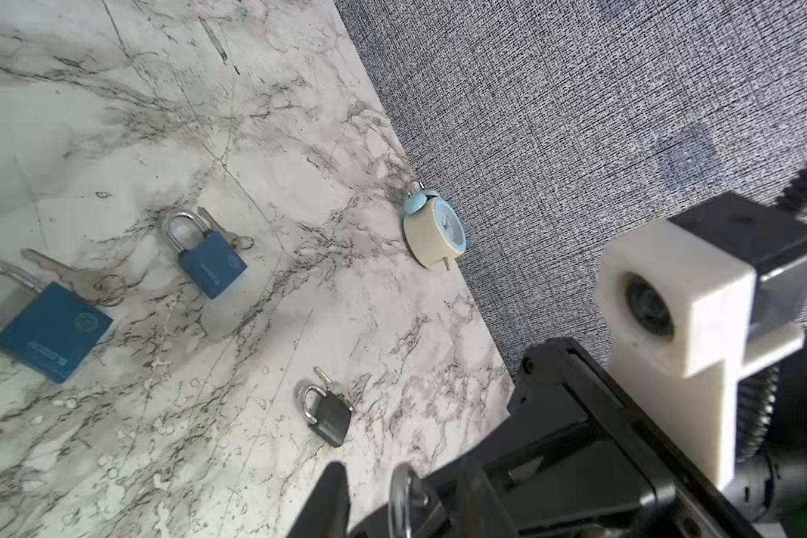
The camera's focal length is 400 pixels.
The gripper needs to line up with the large blue padlock seen at (x=50, y=329); what side-to-side move does that take?
a. right by 6.8 in
b. left by 6.8 in
Answer: b
distance gripper fingertips→the key seen at (x=77, y=273)?
a. 18.5 in
b. 9.1 in
c. 4.5 in
Answer: b
Does the TCP fall short of the large blue padlock seen at (x=50, y=329) after 2 in along its heading?
a. Yes
b. No
Answer: a
